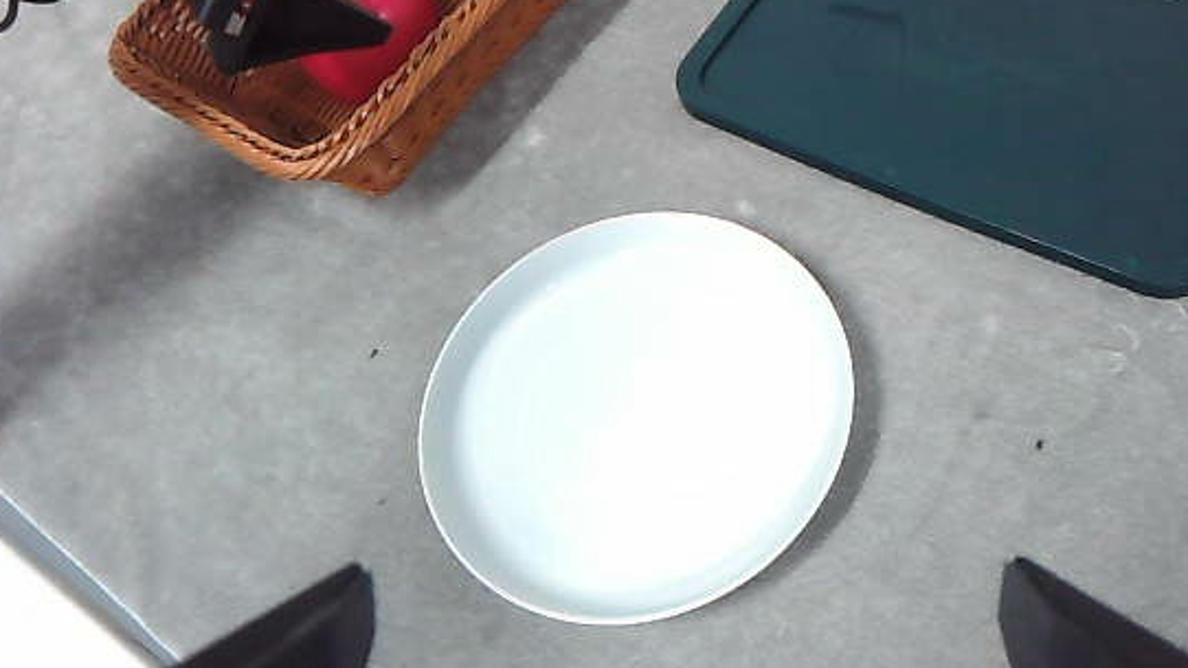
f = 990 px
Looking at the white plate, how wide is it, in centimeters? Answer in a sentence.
Edge to edge, the white plate spans 18.4 cm.
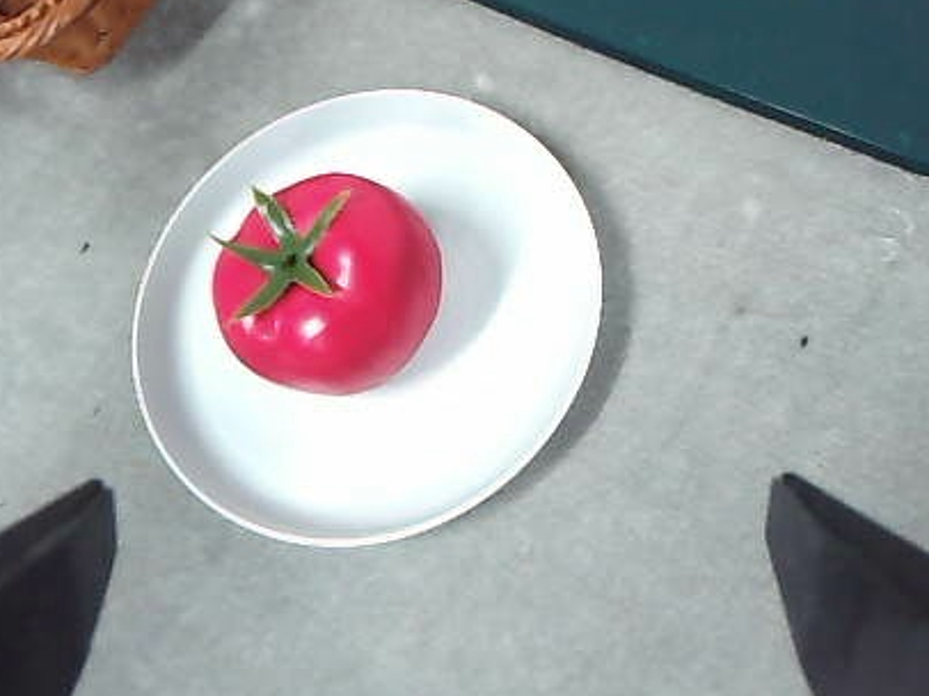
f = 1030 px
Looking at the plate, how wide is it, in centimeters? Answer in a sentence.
Edge to edge, the plate spans 18.5 cm.
